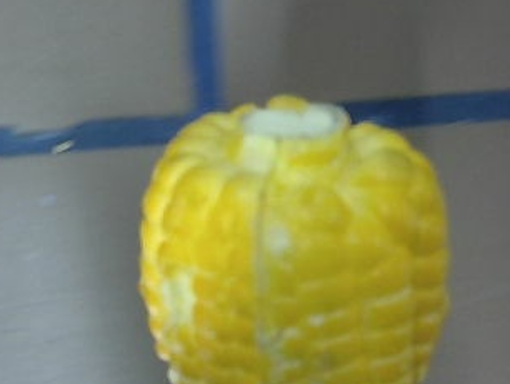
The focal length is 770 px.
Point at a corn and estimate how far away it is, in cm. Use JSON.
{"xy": [292, 288], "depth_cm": 11.2}
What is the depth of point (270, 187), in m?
0.117
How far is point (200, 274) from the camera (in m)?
0.115
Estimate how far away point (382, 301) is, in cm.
11.5
